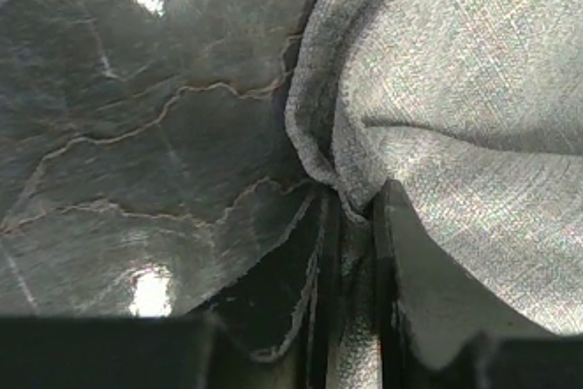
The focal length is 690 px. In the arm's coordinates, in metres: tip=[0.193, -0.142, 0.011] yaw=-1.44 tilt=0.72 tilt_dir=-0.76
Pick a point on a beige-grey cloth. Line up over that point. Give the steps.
Beige-grey cloth: pixel (576, 7)
Spot straight below the gripper: (358, 197)
Error right in the picture ~ 0.071 m
Error up in the picture ~ 0.028 m
Picture right, in the arm's axes = (cos(yaw), sin(yaw)) = (cos(-1.44), sin(-1.44)) = (0.130, -0.991)
Picture up, in the arm's axes = (-sin(yaw), cos(yaw)) = (0.991, 0.130)
Move = error right * picture right + error up * picture up = 0.071 * (0.130, -0.991) + 0.028 * (0.991, 0.130) = (0.037, -0.067) m
Target = tip + move = (0.193, -0.142) + (0.037, -0.067) = (0.230, -0.209) m
Distance to move = sqrt(0.037**2 + (-0.067)**2) = 0.077 m
Lined up to begin with (within 0.02 m)? 0.077 >= 0.02, so no
